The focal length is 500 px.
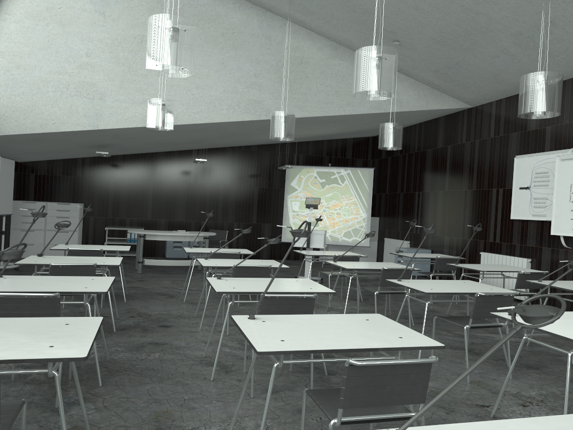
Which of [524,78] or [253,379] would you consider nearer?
[253,379]

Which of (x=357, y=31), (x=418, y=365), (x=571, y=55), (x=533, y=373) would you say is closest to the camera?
(x=418, y=365)

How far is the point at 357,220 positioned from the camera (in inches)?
442

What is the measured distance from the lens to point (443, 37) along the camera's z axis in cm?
698

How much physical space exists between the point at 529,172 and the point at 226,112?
15.4ft

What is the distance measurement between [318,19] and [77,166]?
631cm

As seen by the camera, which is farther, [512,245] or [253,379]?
[512,245]

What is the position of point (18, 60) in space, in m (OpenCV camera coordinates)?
(-3.76, -2.17, 6.97)

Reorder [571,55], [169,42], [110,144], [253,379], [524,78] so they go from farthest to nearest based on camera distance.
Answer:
1. [110,144]
2. [571,55]
3. [524,78]
4. [169,42]
5. [253,379]

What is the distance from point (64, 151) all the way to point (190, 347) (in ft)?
21.6

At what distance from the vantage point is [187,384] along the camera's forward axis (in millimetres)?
3474

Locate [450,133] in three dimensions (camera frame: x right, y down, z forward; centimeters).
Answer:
(316, -157, 957)

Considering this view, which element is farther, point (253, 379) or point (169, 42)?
point (169, 42)

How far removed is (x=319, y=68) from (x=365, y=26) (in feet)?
3.51

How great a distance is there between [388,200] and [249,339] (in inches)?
393

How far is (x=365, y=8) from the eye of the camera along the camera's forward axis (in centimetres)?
693

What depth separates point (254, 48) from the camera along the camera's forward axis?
7.90 meters

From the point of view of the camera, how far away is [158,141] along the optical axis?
372 inches

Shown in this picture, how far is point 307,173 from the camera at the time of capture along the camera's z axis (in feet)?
37.5

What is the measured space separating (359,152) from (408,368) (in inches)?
434

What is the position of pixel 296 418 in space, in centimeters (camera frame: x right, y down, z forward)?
(6, 124, 302)

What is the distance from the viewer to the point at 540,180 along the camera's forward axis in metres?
7.23

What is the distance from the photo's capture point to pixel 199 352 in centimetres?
424
